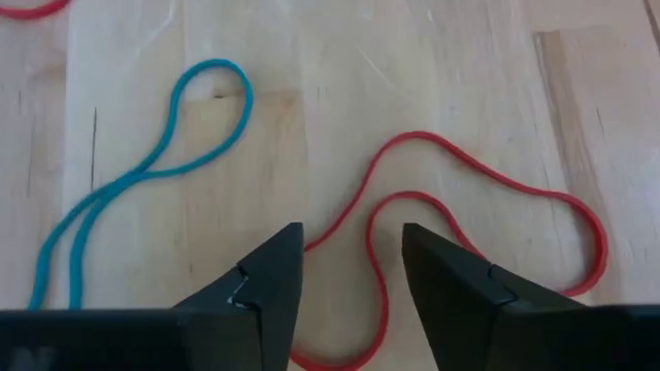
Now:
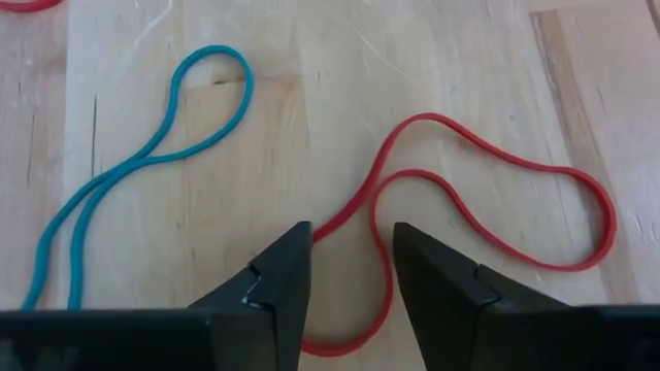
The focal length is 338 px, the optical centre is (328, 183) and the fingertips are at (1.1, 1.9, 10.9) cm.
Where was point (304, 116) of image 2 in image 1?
[303, 133]
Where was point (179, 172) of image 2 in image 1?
[178, 187]
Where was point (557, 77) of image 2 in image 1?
[557, 100]
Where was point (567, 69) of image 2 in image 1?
[567, 92]
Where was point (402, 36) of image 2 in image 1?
[402, 55]
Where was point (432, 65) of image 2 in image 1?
[431, 84]
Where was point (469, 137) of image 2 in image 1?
[465, 158]
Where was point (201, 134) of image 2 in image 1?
[200, 149]
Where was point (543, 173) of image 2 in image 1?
[539, 197]
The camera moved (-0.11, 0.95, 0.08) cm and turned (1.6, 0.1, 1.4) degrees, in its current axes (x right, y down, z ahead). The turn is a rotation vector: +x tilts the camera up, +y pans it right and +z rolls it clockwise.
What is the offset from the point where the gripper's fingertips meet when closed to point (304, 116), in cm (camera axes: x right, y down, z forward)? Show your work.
Same point in image 1: (303, 133)
Lens distortion: small
Corrected for the turn = (303, 133) rotated by (-1.6, -0.1, -1.4) degrees = (301, 143)
Parallax in y = 143 − 116 = 27 px
Pixels from centre = 143 − 183 = -40 px
Depth = (focal length × move down − pixels from centre × move ahead) ÷ parallax = (338 × 0.95 − (-40) × 0.08) ÷ 27 = (321.1 − (-3.2)) ÷ 27 = 324.3 ÷ 27 = 12.0 cm
Right of the camera = (x − centre x) × depth ÷ focal length = (304 − 328) × 12.0 ÷ 338 = -0.9 cm
Down from the camera = (y − centre y) × depth ÷ focal length = (116 − 183) × 12.0 ÷ 338 = -2.4 cm
Offset = (right, down, depth) − fingertips = (-0.9, -2.4, 12.0) − (1.1, 1.9, 10.9) = (-2.0, -4.3, 1.1) cm
Between the fingers? no
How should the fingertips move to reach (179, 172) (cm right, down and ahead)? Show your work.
Same point in image 1: (178, 187)
Lens distortion: small
Corrected for the turn = (178, 187) rotated by (-1.6, -0.1, -1.4) degrees = (177, 200)
Parallax in y = 200 − 172 = 28 px
Pixels from centre = 200 − 183 = 17 px
Depth = (focal length × move down − pixels from centre × move ahead) ÷ parallax = (338 × 0.95 − 17 × 0.08) ÷ 28 = (321.1 − 1.36) ÷ 28 = 319.74 ÷ 28 = 11.4 cm
Right of the camera = (x − centre x) × depth ÷ focal length = (179 − 328) × 11.4 ÷ 338 = -5.0 cm
Down from the camera = (y − centre y) × depth ÷ focal length = (172 − 183) × 11.4 ÷ 338 = -0.4 cm
Offset = (right, down, depth) − fingertips = (-5.0, -0.4, 11.4) − (1.1, 1.9, 10.9) = (-6.1, -2.3, 0.5) cm
Between the fingers? no
